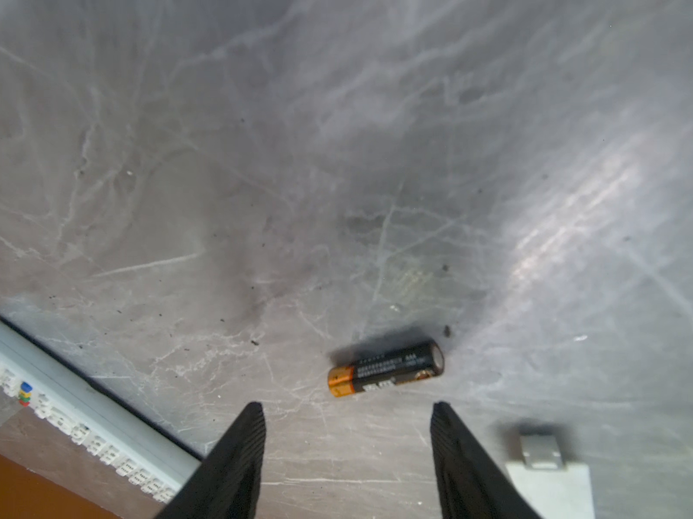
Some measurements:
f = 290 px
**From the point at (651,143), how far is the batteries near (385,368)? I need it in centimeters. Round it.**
8 centimeters

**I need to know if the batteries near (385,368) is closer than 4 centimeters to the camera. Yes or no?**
no

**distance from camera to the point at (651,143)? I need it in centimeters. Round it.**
5 centimeters

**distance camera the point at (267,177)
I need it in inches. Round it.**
3 inches

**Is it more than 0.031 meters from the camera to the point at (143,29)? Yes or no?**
yes

